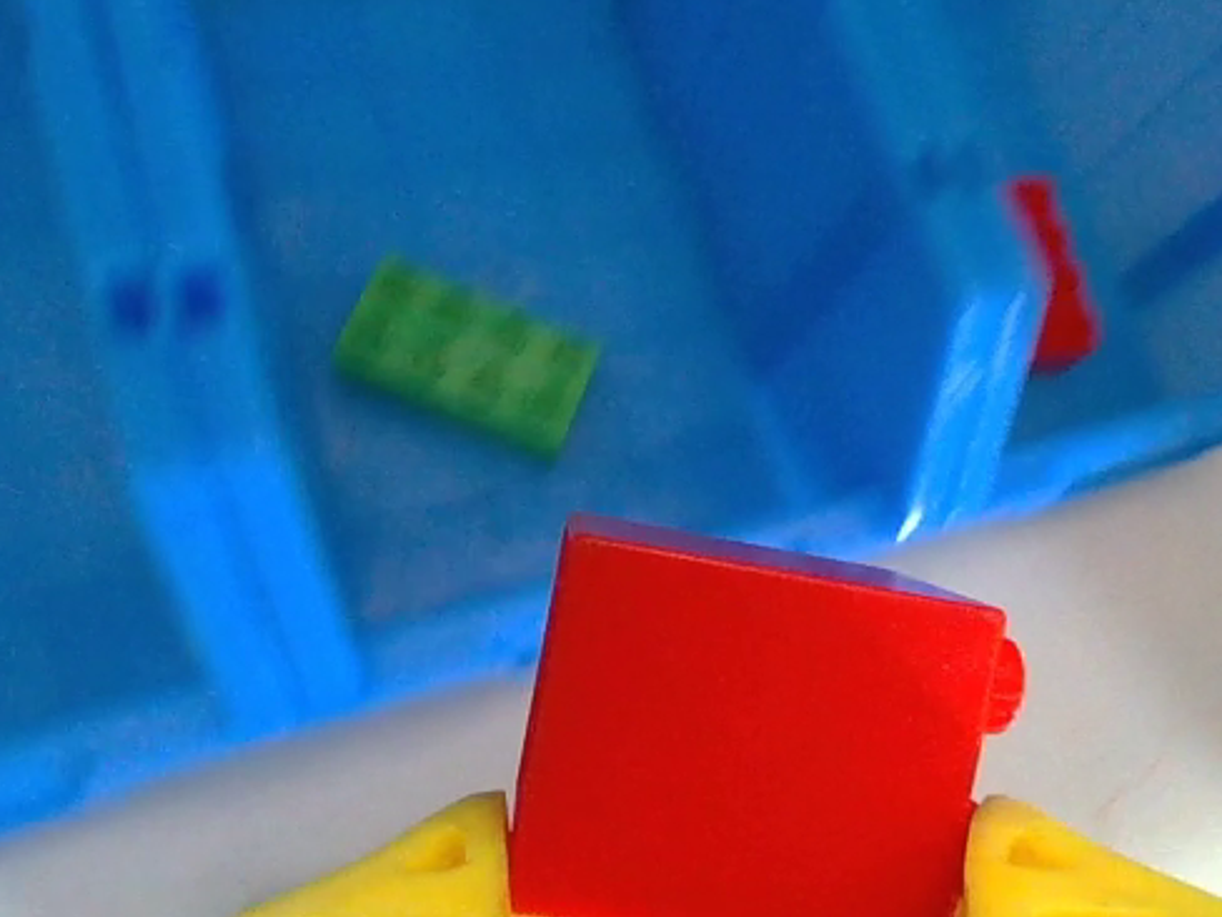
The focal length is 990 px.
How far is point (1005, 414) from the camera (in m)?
0.227
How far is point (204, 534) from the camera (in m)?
0.157
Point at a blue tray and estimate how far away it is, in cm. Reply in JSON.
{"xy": [722, 136], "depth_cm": 28.0}
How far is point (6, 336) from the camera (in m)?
0.248
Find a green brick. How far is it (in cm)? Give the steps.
Location: (429, 339)
Edges: (357, 309), (578, 403)
Size in pixels = √((578 − 357)² + (403 − 309)²) = 240 px
Physical size ≈ 6.3 cm
Depth = focal length × physical size ÷ size in pixels = 990 × 6.3 ÷ 240 = 26.0 cm
